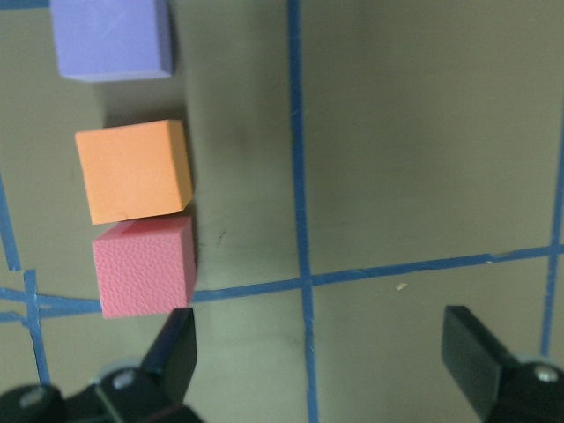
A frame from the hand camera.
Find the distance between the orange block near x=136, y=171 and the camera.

26.9 cm

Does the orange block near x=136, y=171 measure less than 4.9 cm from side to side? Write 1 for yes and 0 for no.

0

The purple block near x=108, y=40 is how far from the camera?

24.7 cm

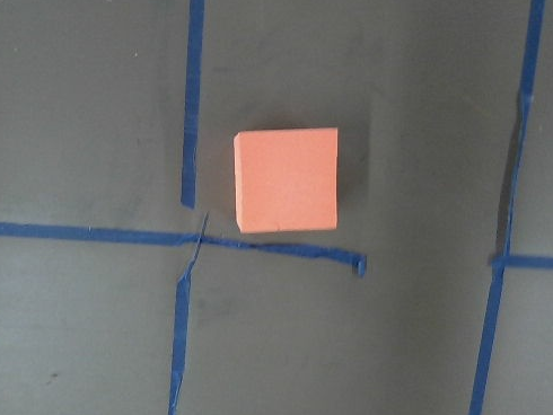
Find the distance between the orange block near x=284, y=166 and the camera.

31.8 cm

